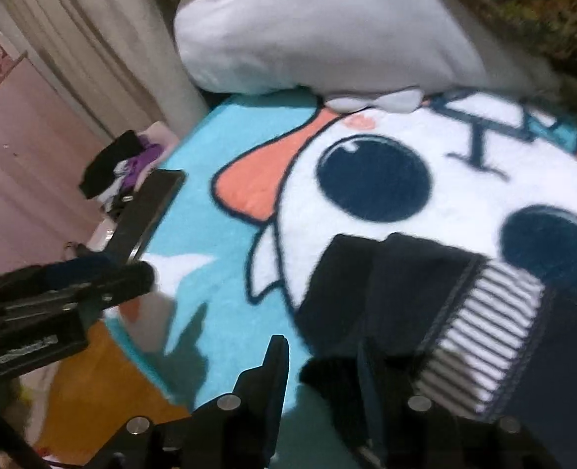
In this photo, of the spot at (80, 331) and the spot at (370, 320), the one closer to the camera is the spot at (80, 331).
In terms of distance to the camera, between the spot at (78, 125) and the spot at (244, 277) the larger belongs to the spot at (78, 125).
As the crow flies, the spot at (156, 85) to the spot at (370, 320) is 42.1 cm.
Seen from the camera, the spot at (156, 85) lies further off than the spot at (564, 408) by about 29.2 cm.
